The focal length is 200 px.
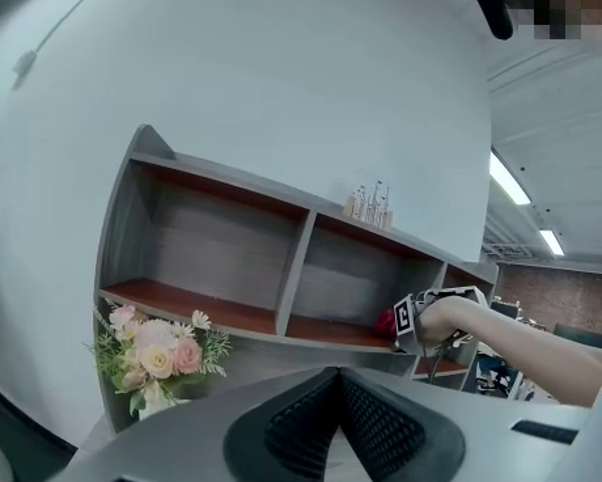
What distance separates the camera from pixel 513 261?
133.20 inches

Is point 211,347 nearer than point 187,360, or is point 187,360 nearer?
point 187,360

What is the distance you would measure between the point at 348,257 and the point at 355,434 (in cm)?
40.2

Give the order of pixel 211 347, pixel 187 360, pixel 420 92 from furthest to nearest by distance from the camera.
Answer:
pixel 420 92 > pixel 211 347 > pixel 187 360

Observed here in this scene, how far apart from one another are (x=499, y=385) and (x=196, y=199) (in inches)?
159.16

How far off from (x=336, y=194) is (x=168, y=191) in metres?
0.363

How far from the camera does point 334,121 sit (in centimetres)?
46.5

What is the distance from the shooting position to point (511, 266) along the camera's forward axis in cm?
348.2

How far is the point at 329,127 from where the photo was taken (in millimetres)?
461

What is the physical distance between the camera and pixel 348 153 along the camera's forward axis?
1.533 ft

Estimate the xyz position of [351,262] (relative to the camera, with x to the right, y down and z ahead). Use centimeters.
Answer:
(11.9, 5.1, 45.7)

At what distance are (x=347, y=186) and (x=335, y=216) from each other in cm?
18.1

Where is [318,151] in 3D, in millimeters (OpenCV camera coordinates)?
(36, -212, 454)

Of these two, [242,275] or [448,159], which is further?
[448,159]

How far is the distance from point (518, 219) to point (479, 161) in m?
3.579

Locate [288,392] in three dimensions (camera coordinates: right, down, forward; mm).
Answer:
(-8, 66, 73)

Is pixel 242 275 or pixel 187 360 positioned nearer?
pixel 187 360

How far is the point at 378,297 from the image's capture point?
0.464 meters

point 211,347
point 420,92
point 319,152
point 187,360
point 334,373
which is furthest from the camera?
point 420,92

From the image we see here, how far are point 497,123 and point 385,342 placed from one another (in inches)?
91.71

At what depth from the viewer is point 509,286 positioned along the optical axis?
11.002 ft

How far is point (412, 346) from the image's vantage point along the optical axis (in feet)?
0.753

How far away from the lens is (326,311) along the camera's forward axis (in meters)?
0.440
